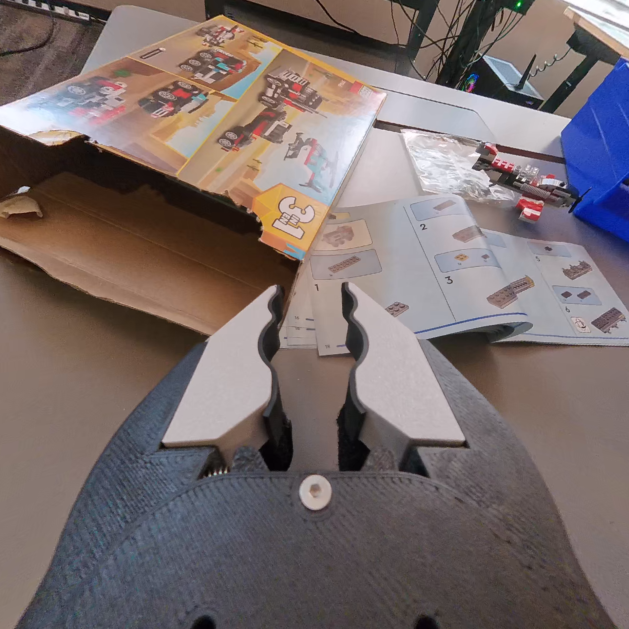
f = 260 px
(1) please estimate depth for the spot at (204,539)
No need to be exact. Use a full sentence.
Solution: The depth of the spot at (204,539) is 4cm.
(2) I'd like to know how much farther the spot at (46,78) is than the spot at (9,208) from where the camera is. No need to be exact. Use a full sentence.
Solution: The front-to-back separation from the spot at (9,208) back to the spot at (46,78) is 119cm.
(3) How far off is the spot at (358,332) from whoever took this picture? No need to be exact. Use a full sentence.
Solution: Looking through the camera, the spot at (358,332) is about 10cm away.
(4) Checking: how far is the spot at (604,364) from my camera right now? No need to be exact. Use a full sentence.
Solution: The picture puts the spot at (604,364) at a depth of 23cm.
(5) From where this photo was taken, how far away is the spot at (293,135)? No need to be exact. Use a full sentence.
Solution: The z-distance from the camera to the spot at (293,135) is 20cm.
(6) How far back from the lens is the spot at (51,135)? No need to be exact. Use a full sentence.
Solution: The camera's distance to the spot at (51,135) comes out to 14cm.
